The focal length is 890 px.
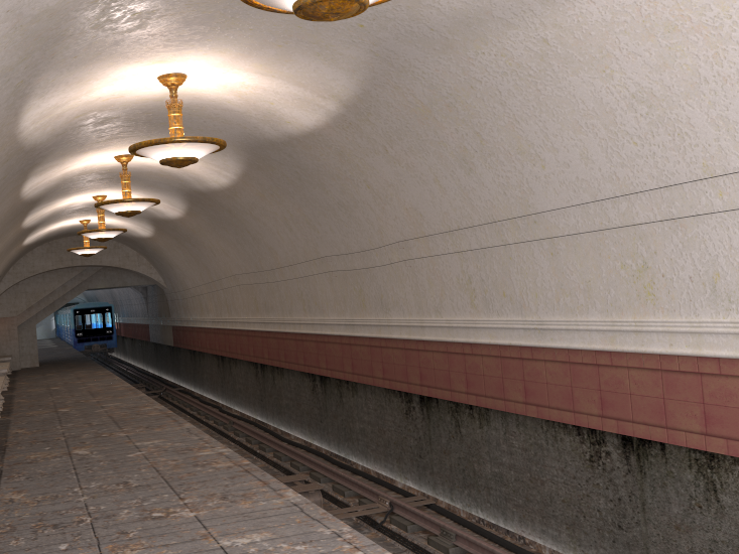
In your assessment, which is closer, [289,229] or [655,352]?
[655,352]

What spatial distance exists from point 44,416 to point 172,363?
15.6m

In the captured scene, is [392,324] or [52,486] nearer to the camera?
[52,486]

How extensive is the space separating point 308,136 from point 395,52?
310cm

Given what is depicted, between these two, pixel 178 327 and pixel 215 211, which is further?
pixel 178 327

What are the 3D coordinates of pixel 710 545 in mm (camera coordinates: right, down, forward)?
(2473, 1953, 6668)

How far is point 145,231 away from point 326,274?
10761mm

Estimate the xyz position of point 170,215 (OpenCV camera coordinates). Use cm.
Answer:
(-433, -135, 1925)

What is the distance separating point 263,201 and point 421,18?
24.9ft

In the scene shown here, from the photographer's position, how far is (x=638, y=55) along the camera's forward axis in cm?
584

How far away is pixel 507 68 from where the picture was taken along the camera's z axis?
689 cm

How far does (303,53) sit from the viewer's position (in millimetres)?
8231

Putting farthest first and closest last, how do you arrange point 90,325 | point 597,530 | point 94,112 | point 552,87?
point 90,325
point 94,112
point 597,530
point 552,87

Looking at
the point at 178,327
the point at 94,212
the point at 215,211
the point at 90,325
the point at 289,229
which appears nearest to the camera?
the point at 289,229

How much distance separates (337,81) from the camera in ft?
28.3

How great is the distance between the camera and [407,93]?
26.8ft

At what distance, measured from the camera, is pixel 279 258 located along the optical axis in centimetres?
1550

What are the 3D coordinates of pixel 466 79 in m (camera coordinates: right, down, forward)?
(0.79, -1.63, 7.37)

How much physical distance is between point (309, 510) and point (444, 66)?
3.72 metres

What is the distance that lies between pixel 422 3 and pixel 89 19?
2.46 m

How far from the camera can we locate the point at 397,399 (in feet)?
39.1

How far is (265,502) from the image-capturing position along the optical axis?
717 cm

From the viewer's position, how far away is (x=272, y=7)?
4.91m
